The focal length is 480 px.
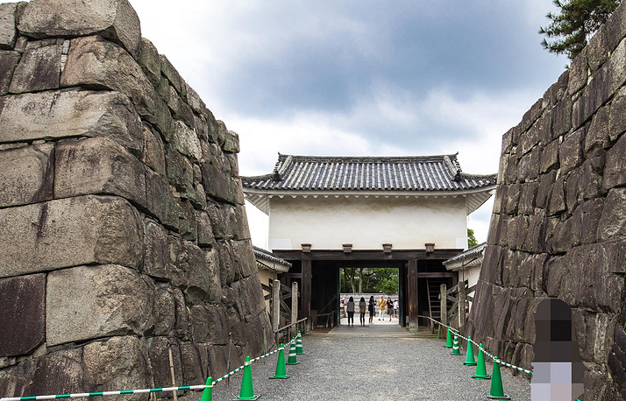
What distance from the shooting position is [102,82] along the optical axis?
5.33m

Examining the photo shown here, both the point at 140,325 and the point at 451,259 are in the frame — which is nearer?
the point at 140,325

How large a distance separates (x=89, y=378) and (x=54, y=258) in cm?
120

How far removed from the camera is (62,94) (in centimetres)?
539

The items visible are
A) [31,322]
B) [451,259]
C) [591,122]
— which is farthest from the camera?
[451,259]

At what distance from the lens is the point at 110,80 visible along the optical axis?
5395 millimetres

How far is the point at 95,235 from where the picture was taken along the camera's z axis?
4805mm

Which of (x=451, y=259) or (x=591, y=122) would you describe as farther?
(x=451, y=259)

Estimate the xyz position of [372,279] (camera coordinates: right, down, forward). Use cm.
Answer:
(500, 663, 3909)

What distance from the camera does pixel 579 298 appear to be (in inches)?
206

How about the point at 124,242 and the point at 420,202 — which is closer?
the point at 124,242

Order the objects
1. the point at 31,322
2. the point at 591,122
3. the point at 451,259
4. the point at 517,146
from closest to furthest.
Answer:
the point at 31,322 < the point at 591,122 < the point at 517,146 < the point at 451,259

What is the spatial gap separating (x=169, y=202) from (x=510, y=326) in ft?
18.0

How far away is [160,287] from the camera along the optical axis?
5.72 m

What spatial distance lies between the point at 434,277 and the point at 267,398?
13.4 m

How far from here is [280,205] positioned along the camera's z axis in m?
17.9

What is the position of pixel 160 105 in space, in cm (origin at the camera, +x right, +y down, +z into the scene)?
(-194, -121, 653)

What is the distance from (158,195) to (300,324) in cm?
1090

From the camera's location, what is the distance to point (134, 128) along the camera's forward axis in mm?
5626

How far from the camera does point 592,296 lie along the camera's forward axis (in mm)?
4874

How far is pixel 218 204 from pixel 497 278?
17.8 feet

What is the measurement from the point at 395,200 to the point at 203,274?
11329mm

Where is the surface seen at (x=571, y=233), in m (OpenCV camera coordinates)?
(3.43, 0.44, 5.96)
